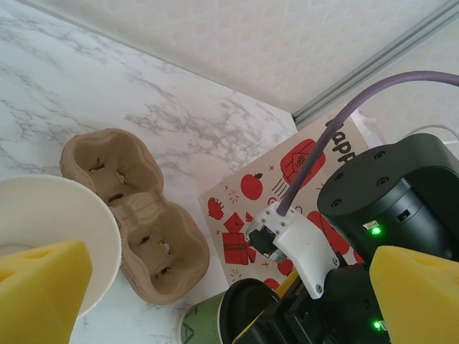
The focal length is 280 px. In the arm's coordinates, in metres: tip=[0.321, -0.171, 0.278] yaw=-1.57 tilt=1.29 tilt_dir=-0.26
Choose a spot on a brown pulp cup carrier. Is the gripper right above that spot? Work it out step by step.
Brown pulp cup carrier: pixel (135, 208)
Going straight down, the gripper lands at: (40, 338)
Offset right in the image ≈ 0.035 m
Offset up in the image ≈ 0.125 m
Image right, in the arm's axes = (cos(yaw), sin(yaw)) = (cos(-1.57), sin(-1.57)) = (0.001, -1.000)
Image up, in the arm's axes = (-sin(yaw), cos(yaw)) = (1.000, 0.001)
Move = offset right * image right + offset up * image up = 0.035 * (0.001, -1.000) + 0.125 * (1.000, 0.001) = (0.125, -0.035) m
Goal = tip + move = (0.321, -0.171) + (0.125, -0.035) = (0.446, -0.206) m
Distance to move = sqrt(0.125^2 + (-0.035)^2) = 0.130 m
Lined up (within 0.02 m)? 0.130 >= 0.02, so no
